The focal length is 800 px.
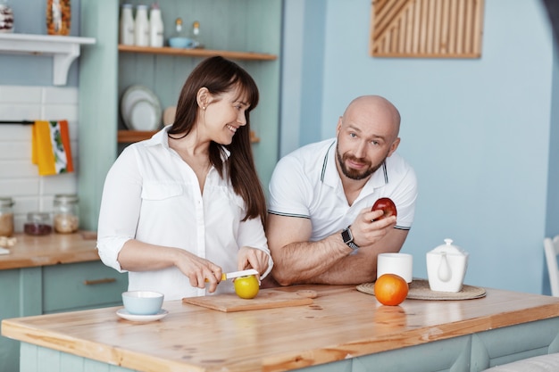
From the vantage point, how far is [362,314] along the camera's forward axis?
2072 millimetres

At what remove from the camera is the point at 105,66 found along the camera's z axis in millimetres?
3852

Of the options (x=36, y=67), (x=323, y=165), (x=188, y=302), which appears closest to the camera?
(x=188, y=302)

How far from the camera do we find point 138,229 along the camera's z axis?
7.66 feet

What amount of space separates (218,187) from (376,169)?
21.0 inches

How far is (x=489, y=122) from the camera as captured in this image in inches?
159

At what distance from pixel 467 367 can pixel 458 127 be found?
7.46 ft

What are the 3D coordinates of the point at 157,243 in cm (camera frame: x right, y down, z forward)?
(-36, 17, 234)

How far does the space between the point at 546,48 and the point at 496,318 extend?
2093mm

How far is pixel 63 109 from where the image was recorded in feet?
13.1

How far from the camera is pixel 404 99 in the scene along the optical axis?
4391mm

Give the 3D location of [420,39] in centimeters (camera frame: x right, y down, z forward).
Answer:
(75, -79, 430)

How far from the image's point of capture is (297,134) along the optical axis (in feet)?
15.5

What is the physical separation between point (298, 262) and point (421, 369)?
66cm

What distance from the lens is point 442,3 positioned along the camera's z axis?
4.20 m

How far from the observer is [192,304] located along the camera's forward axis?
2.12 meters

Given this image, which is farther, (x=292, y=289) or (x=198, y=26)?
(x=198, y=26)

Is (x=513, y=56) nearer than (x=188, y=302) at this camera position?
No

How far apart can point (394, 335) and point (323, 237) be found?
896mm

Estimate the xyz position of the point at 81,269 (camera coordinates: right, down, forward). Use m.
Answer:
(-0.84, 0.36, 3.42)

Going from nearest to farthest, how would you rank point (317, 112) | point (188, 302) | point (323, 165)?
1. point (188, 302)
2. point (323, 165)
3. point (317, 112)

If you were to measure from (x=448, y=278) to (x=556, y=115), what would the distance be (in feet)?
5.82

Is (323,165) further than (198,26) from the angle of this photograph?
No
